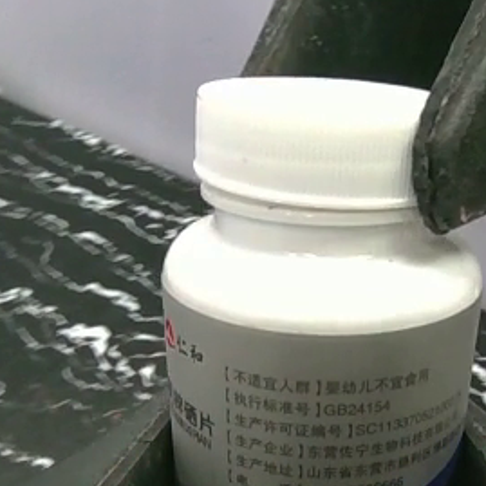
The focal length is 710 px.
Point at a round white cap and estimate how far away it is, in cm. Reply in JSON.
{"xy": [295, 143], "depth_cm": 8.9}
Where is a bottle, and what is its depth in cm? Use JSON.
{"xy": [324, 315], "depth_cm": 9.3}
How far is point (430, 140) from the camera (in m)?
0.090
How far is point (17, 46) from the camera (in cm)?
82.3
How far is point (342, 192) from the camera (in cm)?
9.1
